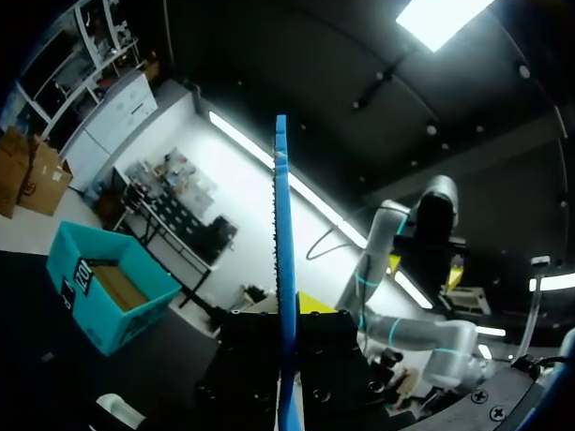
The distance between the camera and point column 318, row 219 comes out to 11.3 ft.
Of point column 295, row 65 and point column 398, row 354, the more remote from the camera is point column 398, row 354.
From the camera's viewpoint, the farther of point column 252, row 156 and point column 437, row 164 is point column 252, row 156.
From the viewpoint of this photo, point column 157, row 241 is 9.0 ft away.
Judging by eye, point column 226, row 179 is 10.5 ft from the camera.
